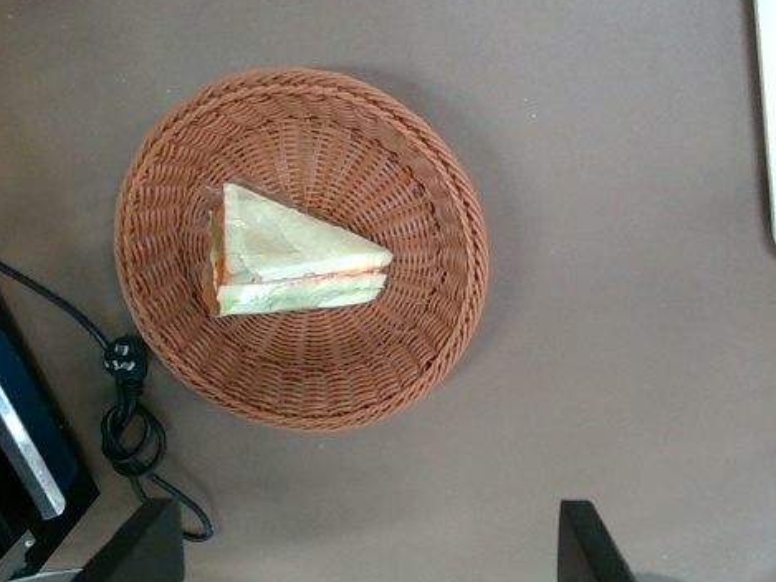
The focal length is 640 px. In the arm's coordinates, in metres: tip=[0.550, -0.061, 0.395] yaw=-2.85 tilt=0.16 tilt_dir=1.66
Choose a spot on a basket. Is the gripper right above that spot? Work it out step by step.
Basket: at (325, 143)
Going straight down, the gripper lands at: (420, 220)
Offset right in the image ≈ -0.074 m
Offset up in the image ≈ 0.063 m
Image right, in the arm's axes = (cos(yaw), sin(yaw)) = (cos(-2.85), sin(-2.85)) = (-0.958, -0.287)
Image up, in the arm's axes = (-sin(yaw), cos(yaw)) = (0.287, -0.958)
Move = offset right × image right + offset up × image up = -0.074 × (-0.958, -0.287) + 0.063 × (0.287, -0.958) = (0.089, -0.039) m
Goal = tip + move = (0.550, -0.061) + (0.089, -0.039) = (0.639, -0.100) m
Length of the move = √(0.089² + (-0.039)²) = 0.097 m
Lined up (within 0.02 m)? 0.097 ≥ 0.02, so no
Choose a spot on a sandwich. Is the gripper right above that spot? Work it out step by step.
Sandwich: at (280, 258)
Going straight down, the gripper lands at: (420, 220)
Offset right in the image ≈ -0.095 m
Offset up in the image ≈ -0.009 m
Image right, in the arm's axes = (cos(yaw), sin(yaw)) = (cos(-2.85), sin(-2.85)) = (-0.958, -0.287)
Image up, in the arm's axes = (-sin(yaw), cos(yaw)) = (0.287, -0.958)
Move = offset right × image right + offset up × image up = -0.095 × (-0.958, -0.287) + (-0.009) × (0.287, -0.958) = (0.088, 0.036) m
Goal = tip + move = (0.550, -0.061) + (0.088, 0.036) = (0.638, -0.025) m
Length of the move = √(0.088² + 0.036²) = 0.095 m
Lined up (within 0.02 m)? 0.095 ≥ 0.02, so no
